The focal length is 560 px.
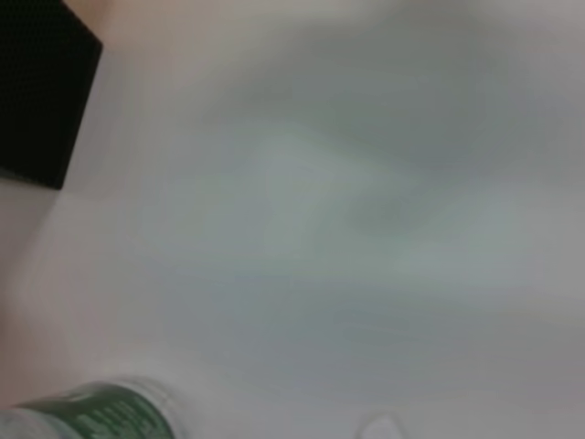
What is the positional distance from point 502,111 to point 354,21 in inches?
2.91

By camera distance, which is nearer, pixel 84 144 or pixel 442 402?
pixel 442 402

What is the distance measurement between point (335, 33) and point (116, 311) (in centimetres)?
15.2

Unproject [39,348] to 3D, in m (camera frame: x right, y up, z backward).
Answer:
(-0.104, -0.054, -0.237)

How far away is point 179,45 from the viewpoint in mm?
252

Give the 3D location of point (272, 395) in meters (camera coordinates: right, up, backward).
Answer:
(-0.005, -0.070, -0.224)

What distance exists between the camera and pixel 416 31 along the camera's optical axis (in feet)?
0.792

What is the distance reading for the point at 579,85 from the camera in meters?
0.231

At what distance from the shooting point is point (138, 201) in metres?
0.242

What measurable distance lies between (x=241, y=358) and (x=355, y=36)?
0.146 m

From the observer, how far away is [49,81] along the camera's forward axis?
221 mm

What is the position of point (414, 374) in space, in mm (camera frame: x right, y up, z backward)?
(50, -60, -219)

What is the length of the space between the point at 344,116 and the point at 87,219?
12.0 centimetres

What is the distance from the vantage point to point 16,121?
8.16 inches

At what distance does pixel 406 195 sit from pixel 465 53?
6.6 centimetres

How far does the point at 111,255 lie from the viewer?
0.240 m

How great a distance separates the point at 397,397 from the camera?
0.219 m

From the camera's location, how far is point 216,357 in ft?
0.750

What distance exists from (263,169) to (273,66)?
0.153ft
